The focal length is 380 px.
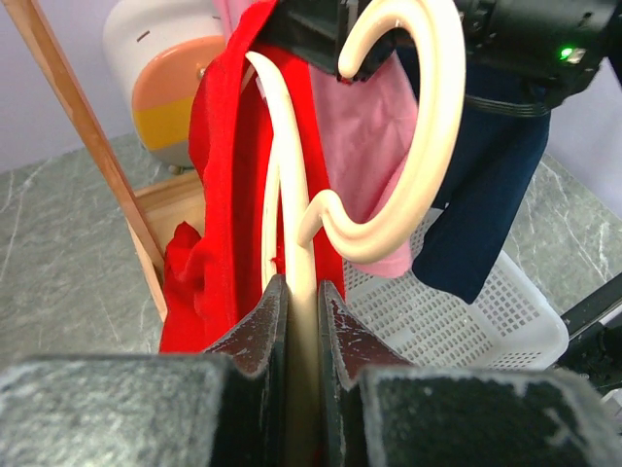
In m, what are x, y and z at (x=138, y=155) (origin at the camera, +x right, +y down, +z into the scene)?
(-0.331, -0.156, 0.730)

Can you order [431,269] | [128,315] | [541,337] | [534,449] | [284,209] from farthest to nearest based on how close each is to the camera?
[128,315] → [541,337] → [431,269] → [284,209] → [534,449]

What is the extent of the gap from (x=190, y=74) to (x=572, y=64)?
49.2cm

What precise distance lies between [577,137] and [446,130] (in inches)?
35.90

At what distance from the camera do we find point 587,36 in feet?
0.564

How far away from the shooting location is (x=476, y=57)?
20.2 centimetres

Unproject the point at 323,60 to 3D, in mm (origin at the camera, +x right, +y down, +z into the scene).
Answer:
(8, -113, 244)

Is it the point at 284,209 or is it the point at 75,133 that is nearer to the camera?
the point at 284,209

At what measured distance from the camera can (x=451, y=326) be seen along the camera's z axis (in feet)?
1.965

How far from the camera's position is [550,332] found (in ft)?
1.680

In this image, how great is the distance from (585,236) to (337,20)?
72.2 cm

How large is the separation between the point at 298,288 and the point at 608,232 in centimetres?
84.0

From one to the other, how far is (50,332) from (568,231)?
90.7cm

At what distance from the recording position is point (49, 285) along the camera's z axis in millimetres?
585

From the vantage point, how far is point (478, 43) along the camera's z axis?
0.638 feet

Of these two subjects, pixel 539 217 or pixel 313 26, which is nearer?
pixel 313 26

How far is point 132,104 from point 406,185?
0.555m

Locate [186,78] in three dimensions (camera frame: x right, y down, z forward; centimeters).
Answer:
(-17.9, -22.7, 54.5)

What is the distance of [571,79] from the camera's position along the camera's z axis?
19.1 cm

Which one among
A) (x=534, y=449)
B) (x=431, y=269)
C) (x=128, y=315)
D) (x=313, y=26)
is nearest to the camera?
(x=534, y=449)

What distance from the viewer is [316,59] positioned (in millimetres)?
246

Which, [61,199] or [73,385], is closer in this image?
[73,385]

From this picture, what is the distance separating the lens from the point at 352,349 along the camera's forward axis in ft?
0.274
